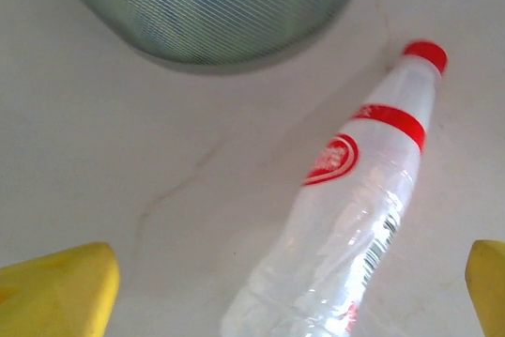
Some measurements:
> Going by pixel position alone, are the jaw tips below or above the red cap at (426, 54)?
below
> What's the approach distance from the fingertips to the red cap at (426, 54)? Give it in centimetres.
15.8
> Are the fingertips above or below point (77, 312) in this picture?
above
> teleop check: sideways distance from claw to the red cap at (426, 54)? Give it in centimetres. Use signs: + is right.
8.6
